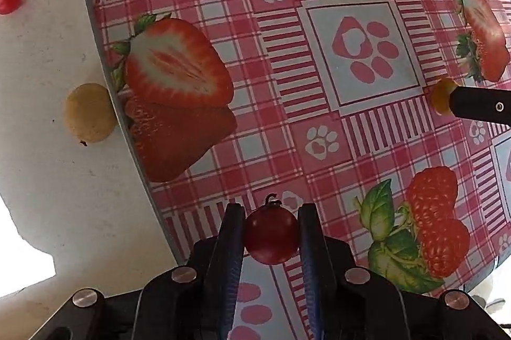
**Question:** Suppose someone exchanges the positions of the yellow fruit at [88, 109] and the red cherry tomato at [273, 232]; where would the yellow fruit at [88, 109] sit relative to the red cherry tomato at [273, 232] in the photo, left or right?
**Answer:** Right.

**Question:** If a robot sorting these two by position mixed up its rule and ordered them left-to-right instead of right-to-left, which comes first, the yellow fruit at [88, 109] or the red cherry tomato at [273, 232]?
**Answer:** The yellow fruit.

